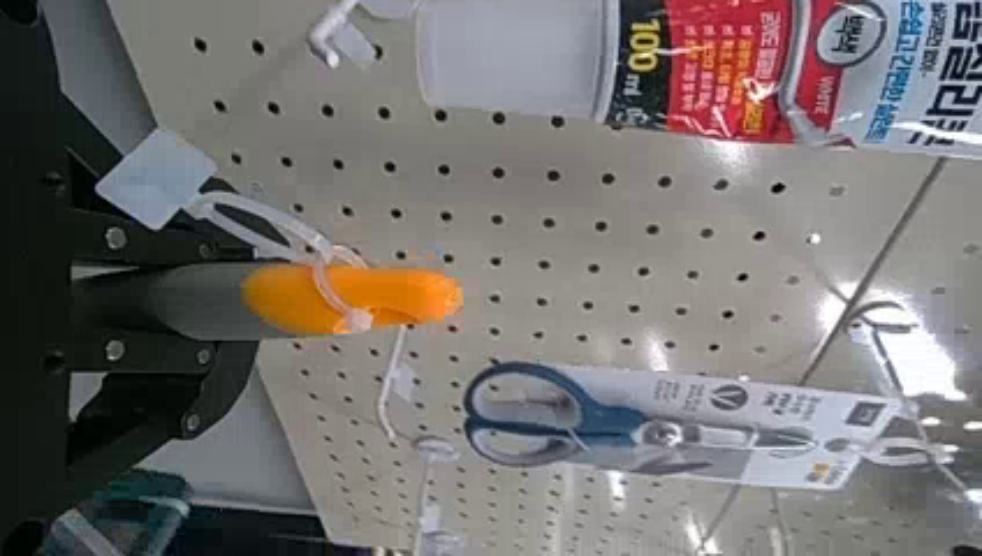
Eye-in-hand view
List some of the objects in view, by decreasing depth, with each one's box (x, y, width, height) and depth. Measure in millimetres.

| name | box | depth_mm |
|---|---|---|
| white plastic tag | [419, 503, 23, 30] | 516 |
| white metal hook | [412, 438, 49, 118] | 431 |
| white plastic tag | [391, 361, 26, 42] | 381 |
| blue-handled scissors | [466, 361, 349, 114] | 247 |

